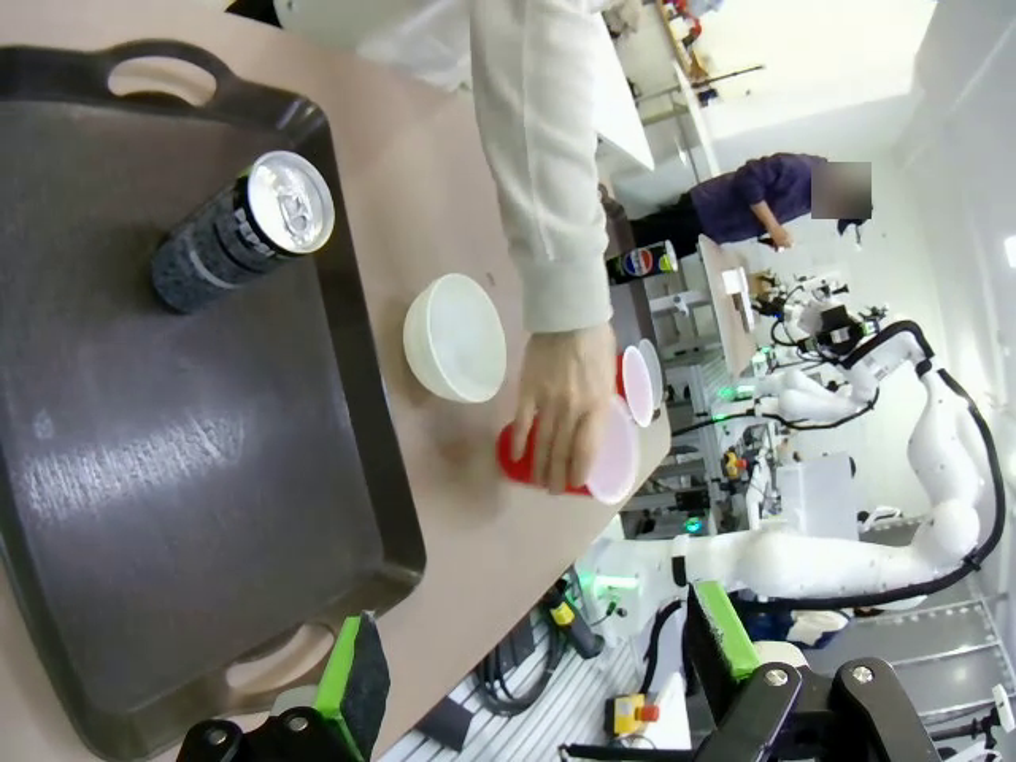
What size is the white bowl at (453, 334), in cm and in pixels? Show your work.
Real size ≈ 10.8 cm
Edges: (454, 273), (454, 400)
Apparent size = 400 − 273 = 127 px
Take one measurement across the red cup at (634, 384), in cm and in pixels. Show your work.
Real size ≈ 9.3 cm
Edges: (629, 346), (640, 425)
Apparent size = √((640 − 629)² + (425 − 346)²) = 80 px
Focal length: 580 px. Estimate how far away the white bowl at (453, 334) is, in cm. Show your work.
Distance from the camera = focal length × real size ÷ apparent size = 580 × 10.8 ÷ 127 = 49.3 cm
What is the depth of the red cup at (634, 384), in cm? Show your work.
Distance from the camera = focal length × real size ÷ apparent size = 580 × 9.3 ÷ 80 = 67.4 cm
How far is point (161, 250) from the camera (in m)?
0.273
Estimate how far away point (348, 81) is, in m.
0.465
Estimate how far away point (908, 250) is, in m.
3.369
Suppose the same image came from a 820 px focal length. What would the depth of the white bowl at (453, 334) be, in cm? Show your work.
Distance from the camera = focal length × real size ÷ apparent size = 820 × 10.8 ÷ 127 = 69.7 cm
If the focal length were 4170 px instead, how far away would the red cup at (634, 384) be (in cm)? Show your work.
Distance from the camera = focal length × real size ÷ apparent size = 4170 × 9.3 ÷ 80 = 484.8 cm
